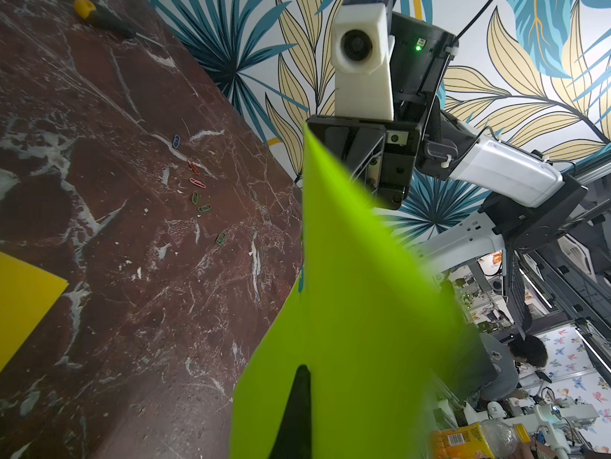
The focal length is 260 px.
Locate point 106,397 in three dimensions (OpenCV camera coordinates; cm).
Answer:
(-15.9, 12.5, 20.8)

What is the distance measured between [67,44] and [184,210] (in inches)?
9.54

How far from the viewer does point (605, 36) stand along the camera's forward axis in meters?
0.534

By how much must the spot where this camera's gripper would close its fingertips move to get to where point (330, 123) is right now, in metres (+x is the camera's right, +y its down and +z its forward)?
(0.019, -0.133, 0.119)

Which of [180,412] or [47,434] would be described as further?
[180,412]

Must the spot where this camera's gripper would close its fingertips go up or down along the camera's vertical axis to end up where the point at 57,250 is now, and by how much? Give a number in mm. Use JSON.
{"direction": "up", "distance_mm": 33}

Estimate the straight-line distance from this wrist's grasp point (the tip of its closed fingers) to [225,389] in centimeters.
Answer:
24.4

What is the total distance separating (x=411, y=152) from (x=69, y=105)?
0.377 metres

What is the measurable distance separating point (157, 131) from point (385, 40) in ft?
1.179

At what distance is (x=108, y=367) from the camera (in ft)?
0.714

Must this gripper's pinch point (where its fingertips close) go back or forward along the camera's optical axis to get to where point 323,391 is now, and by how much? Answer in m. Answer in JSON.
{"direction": "back", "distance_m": 0.019}

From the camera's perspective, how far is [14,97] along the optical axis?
0.839 feet

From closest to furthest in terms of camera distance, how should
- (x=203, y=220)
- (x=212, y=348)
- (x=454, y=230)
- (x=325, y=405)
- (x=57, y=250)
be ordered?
(x=325, y=405), (x=57, y=250), (x=212, y=348), (x=203, y=220), (x=454, y=230)

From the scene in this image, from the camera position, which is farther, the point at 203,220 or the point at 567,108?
the point at 567,108

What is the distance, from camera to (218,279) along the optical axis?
0.355m

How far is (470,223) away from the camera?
1.475 ft

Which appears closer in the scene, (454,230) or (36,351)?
(36,351)

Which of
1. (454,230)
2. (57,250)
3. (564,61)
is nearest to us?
(57,250)

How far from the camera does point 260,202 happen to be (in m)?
0.539

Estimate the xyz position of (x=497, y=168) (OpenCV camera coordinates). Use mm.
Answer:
(252, -74, 330)

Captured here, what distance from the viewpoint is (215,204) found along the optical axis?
42.2cm

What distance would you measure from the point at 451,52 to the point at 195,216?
1.165ft

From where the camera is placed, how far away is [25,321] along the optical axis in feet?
0.628

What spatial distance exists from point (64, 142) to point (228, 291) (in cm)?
23.8

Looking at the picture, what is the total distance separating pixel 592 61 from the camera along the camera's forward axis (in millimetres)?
560

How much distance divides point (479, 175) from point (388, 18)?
24.8 centimetres

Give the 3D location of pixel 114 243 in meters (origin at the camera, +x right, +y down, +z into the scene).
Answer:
(-0.197, 0.013, 0.268)
